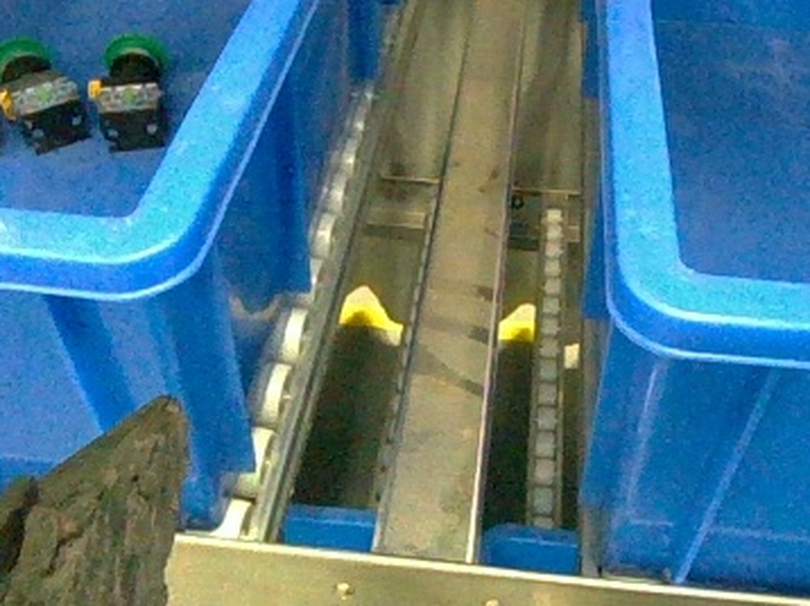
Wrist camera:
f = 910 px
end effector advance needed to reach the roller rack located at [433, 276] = 30.5 cm
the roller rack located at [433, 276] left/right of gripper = Left
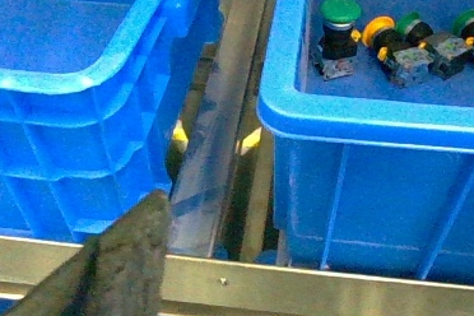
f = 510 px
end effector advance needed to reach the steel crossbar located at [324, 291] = 15.8 cm
